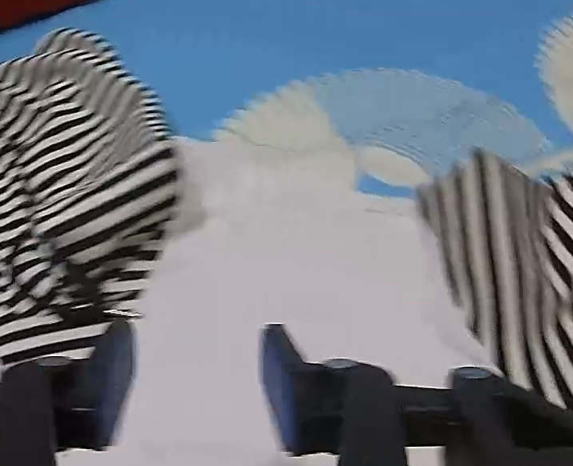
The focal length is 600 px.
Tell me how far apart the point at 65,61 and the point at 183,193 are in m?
0.23

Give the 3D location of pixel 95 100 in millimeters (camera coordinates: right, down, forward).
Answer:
(-163, -114, 492)

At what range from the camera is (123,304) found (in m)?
0.38

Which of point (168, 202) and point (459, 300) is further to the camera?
point (168, 202)

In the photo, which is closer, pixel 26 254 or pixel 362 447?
pixel 362 447

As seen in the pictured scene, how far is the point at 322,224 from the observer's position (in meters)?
0.39

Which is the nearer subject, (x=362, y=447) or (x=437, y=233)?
(x=362, y=447)

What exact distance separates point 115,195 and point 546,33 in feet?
1.35

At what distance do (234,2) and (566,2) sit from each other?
35.7cm

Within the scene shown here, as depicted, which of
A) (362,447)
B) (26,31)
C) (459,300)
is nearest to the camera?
(362,447)

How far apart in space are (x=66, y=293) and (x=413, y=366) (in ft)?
0.73

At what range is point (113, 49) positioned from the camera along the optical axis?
60.1cm

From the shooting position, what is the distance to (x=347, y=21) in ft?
1.84

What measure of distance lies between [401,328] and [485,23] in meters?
0.34

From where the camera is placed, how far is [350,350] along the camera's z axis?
33.2 centimetres

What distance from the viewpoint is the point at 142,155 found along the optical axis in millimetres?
400

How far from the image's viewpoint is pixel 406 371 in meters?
0.32

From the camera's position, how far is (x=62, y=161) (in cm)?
45.5

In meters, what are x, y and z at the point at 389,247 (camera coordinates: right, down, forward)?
(0.064, 0.009, 0.375)

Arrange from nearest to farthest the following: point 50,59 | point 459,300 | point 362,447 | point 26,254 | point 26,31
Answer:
point 362,447 → point 459,300 → point 26,254 → point 50,59 → point 26,31

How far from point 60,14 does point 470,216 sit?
0.58m

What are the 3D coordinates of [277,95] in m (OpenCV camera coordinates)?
(-0.006, -0.116, 0.502)

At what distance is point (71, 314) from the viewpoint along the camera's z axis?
37.2 cm
